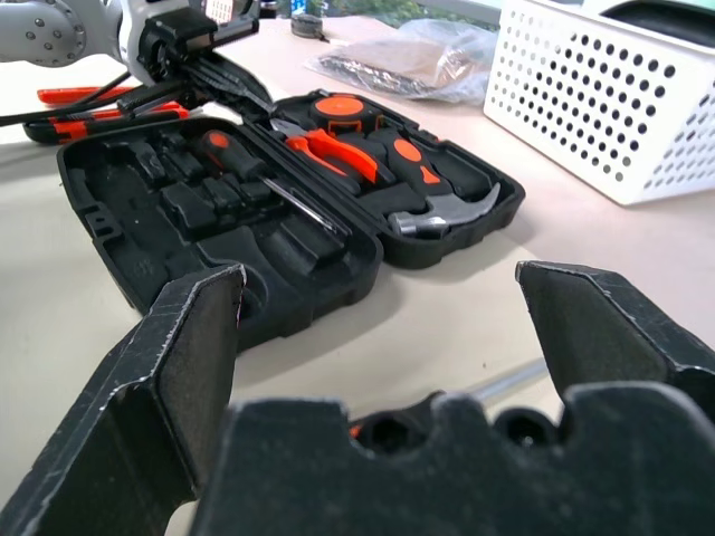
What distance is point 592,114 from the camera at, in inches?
15.3 in
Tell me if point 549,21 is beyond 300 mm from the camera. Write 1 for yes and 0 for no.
1
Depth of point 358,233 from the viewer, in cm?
28.4 cm
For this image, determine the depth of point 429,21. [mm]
634 mm
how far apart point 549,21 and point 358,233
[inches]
11.9 in
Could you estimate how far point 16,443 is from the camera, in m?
0.182 m
